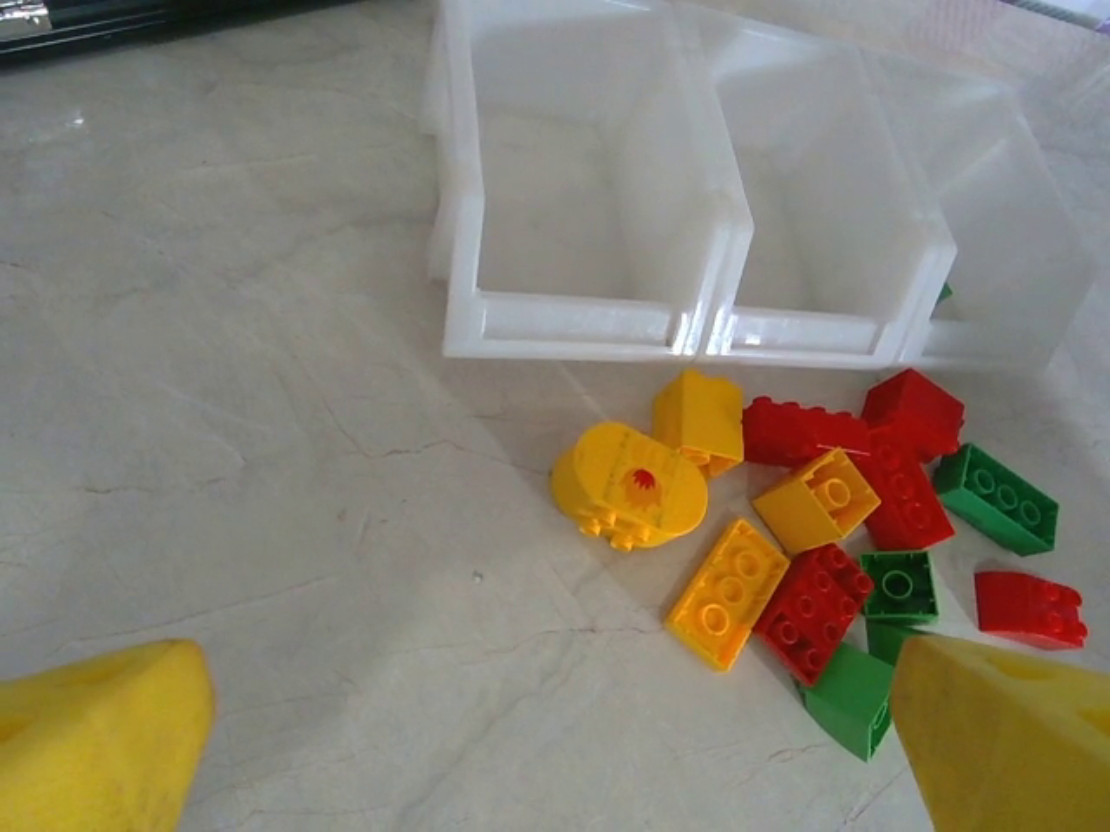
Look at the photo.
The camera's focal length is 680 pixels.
How wide does the hand have to open to take the green cube seen at (x=977, y=486)? A rough figure will do. Use a full sentence.
The green cube seen at (x=977, y=486) has a width of 37 mm.

The green cube seen at (x=977, y=486) length? A rough figure will do. Use a full sentence.
The longest visible dimension of the green cube seen at (x=977, y=486) is 71 mm.

Which of the two, the green cube seen at (x=977, y=486) or the yellow brick seen at (x=715, y=616), is further from the camera? Use a full sentence.
Looking at the green cube seen at (x=977, y=486) and the yellow brick seen at (x=715, y=616), the one further back is the green cube.

